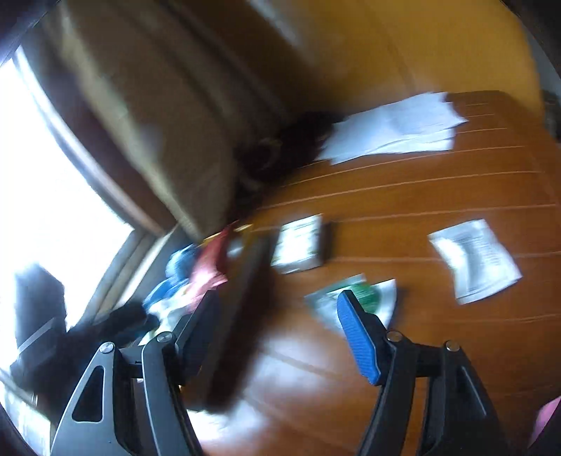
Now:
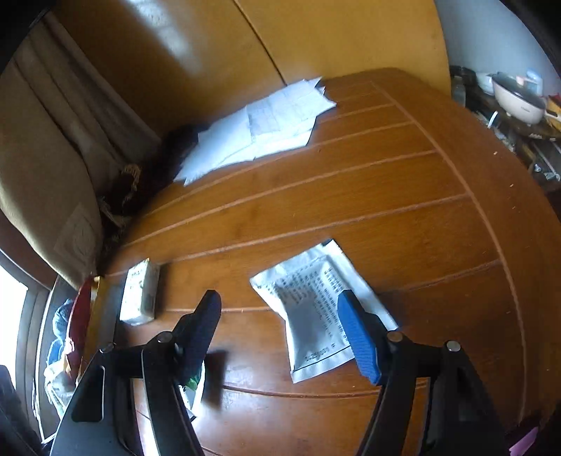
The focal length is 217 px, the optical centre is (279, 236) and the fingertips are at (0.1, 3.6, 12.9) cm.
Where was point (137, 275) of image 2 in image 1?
[306, 226]
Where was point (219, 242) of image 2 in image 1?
[389, 211]
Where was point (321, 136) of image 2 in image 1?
[460, 144]
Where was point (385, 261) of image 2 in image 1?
[515, 238]
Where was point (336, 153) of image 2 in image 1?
[474, 160]
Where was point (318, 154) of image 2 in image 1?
[461, 158]
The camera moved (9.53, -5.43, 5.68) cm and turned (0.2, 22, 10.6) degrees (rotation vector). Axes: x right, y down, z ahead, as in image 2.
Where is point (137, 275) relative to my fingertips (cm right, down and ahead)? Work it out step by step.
Same point in image 1: (306, 226)
Lens distortion: too large to triangulate
Depth by eye: about 22.6 cm
Right of the camera: about -17.8 cm
Down from the camera: about 4.9 cm
Offset = (right, down, depth) - fingertips = (-17.8, 4.9, 22.6) - (0.1, 3.6, 12.9) = (-17.9, 1.3, 9.7) cm
If I closed now, would that point be between the fingertips? no
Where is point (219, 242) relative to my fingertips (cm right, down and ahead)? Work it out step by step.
Same point in image 1: (389, 211)
Lens distortion: too large to triangulate
Depth by eye: about 22.6 cm
Right of the camera: about -6.4 cm
Down from the camera: about 0.7 cm
Offset = (right, down, depth) - fingertips = (-6.4, 0.7, 22.6) - (0.1, 3.6, 12.9) = (-6.5, -2.9, 9.7) cm
If I closed now, would that point be between the fingertips? no
